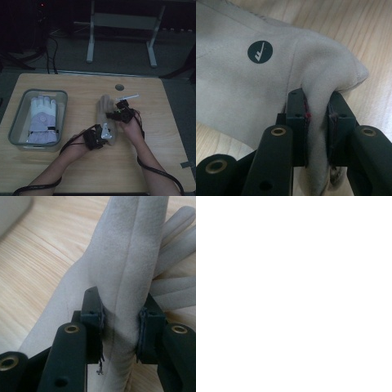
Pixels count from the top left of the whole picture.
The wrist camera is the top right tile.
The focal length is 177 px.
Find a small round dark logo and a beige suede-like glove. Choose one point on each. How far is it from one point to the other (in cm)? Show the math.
Small round dark logo: at (260, 51), depth ≈ 12.2 cm
Beige suede-like glove: at (224, 77), depth ≈ 12.1 cm
Difference in the image plane ≈ 3.0 cm
Depth difference = 12.2 − 12.1 = 0.1 cm
Distance = √(difference in the image plane² + depth difference²) = √(3.0² + 0.1²) = 3.0 cm
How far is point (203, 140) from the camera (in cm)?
13.3
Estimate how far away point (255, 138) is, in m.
0.111
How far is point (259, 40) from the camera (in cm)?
12.6
